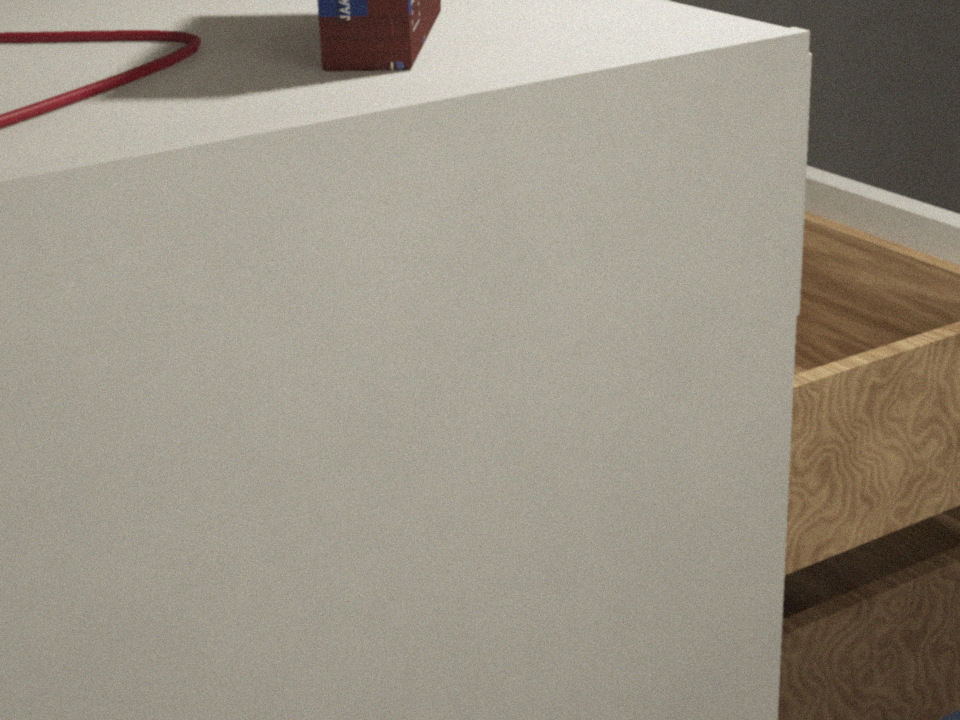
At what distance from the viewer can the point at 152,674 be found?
0.435m

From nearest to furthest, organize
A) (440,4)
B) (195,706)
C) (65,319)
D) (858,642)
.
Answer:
(65,319) < (195,706) < (440,4) < (858,642)

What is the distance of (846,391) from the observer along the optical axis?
0.571 metres

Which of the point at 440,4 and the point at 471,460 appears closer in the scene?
the point at 471,460

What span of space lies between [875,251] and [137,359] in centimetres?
38.6

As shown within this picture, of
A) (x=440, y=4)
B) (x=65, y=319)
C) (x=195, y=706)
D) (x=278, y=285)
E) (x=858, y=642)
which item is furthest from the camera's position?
(x=858, y=642)

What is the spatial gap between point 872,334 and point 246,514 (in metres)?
0.360

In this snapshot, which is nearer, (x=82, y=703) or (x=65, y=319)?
(x=65, y=319)

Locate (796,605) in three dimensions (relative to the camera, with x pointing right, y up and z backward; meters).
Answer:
(0.147, -0.114, -0.747)

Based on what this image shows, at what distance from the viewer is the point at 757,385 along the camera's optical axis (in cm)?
52.7

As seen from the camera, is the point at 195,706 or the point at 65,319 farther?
the point at 195,706

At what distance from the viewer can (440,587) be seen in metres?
0.481

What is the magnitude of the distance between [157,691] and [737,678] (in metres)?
0.223

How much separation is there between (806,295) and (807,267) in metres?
0.013

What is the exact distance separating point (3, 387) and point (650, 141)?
19.7 cm

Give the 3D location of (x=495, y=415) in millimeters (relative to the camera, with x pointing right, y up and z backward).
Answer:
(5, -16, -471)

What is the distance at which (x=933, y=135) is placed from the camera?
172.6 cm

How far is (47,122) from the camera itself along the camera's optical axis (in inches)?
16.56

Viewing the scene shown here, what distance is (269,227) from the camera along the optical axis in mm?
411

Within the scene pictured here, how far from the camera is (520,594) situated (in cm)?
50.0

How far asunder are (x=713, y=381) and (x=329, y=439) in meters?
0.138

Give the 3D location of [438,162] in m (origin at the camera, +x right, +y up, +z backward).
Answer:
(-0.011, 0.053, -0.433)

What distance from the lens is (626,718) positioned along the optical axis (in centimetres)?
54.4
